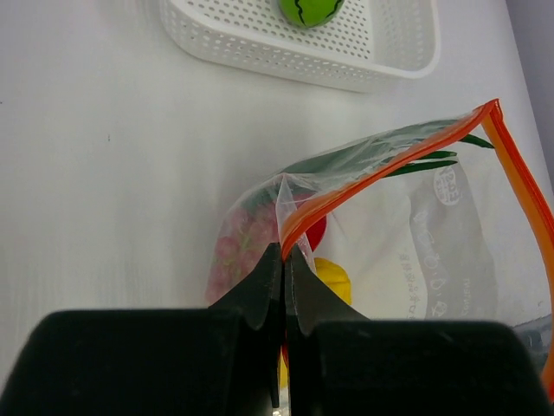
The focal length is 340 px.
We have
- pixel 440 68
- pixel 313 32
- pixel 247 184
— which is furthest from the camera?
pixel 440 68

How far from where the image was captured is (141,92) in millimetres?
336

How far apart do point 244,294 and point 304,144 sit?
0.34 meters

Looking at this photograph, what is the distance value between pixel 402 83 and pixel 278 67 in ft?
0.75

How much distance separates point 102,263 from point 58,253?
0.04 meters

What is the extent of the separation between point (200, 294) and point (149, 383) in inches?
12.15

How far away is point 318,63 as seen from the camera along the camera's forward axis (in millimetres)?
358

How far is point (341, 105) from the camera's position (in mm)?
445

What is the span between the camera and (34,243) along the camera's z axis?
0.902 feet

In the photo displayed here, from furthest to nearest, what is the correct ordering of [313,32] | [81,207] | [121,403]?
[313,32], [81,207], [121,403]

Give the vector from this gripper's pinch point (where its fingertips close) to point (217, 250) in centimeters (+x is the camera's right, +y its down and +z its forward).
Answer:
(-6.3, 2.1, 18.0)

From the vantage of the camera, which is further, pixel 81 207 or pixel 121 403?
pixel 81 207

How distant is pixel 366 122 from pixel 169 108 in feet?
0.84

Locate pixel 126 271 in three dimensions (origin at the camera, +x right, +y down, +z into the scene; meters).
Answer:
(-0.138, 0.056, 0.300)

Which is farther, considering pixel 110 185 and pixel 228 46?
pixel 228 46

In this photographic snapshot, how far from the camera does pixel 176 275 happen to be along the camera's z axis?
31.8cm

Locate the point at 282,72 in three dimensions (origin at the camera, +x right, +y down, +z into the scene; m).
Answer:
(0.001, -0.156, 0.386)

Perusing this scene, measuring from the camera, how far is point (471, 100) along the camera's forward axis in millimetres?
572

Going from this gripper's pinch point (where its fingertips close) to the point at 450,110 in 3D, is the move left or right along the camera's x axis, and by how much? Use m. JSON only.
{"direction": "right", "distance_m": 0.273}

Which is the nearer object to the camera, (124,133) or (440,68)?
(124,133)

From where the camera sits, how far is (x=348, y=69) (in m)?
0.37

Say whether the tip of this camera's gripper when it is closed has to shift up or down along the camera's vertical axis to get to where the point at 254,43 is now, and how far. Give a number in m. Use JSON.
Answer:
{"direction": "up", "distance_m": 0.171}

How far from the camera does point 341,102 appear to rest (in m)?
0.45

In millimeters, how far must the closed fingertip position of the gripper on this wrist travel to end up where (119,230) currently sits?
214

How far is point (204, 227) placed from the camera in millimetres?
338

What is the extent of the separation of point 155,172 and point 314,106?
213 mm

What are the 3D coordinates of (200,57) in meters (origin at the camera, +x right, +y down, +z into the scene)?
(-0.087, -0.162, 0.362)
